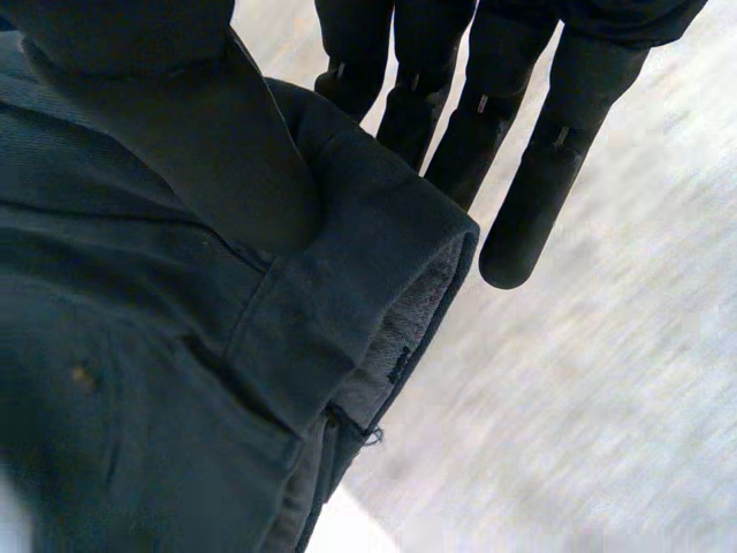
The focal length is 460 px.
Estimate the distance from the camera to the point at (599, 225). 51cm.
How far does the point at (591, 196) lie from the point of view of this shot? 52cm.
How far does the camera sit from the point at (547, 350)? 50cm.
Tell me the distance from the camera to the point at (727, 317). 46cm.
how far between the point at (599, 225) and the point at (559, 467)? 27cm.
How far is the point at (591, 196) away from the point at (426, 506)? 40cm.
